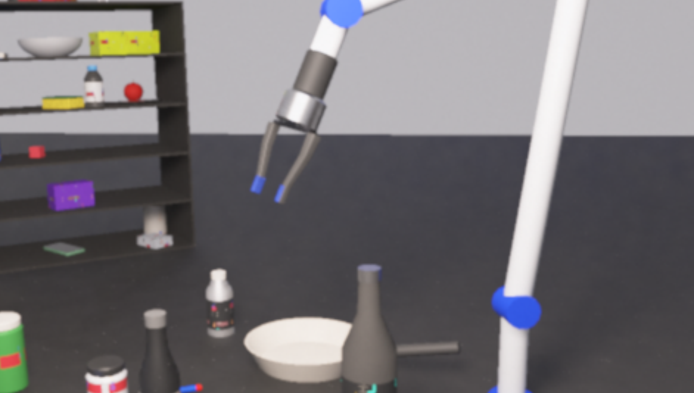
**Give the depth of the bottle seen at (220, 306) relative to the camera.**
1.54 m

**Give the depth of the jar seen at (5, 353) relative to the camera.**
1.24 m

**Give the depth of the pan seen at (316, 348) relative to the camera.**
1.49 m

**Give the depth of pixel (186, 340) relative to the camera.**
1.53 m

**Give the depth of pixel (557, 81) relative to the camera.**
1.13 m

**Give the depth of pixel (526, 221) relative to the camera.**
1.17 m

